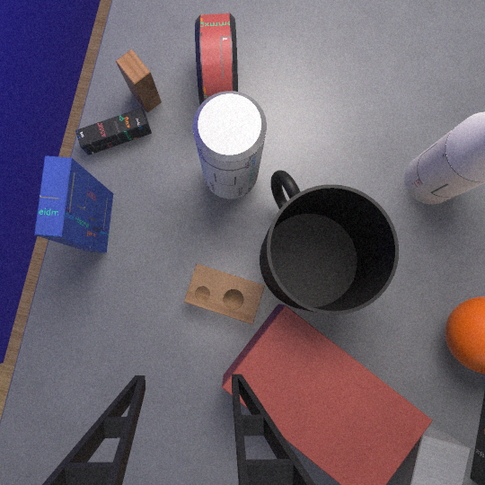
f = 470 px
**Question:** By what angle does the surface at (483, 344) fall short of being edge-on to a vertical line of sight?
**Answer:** Roughly 55°

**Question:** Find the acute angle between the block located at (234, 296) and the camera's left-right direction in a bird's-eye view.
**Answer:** Roughly 18°

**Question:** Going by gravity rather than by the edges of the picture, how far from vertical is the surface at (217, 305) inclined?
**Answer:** Roughly 90°

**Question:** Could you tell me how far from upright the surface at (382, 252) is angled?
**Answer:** Roughly 0°

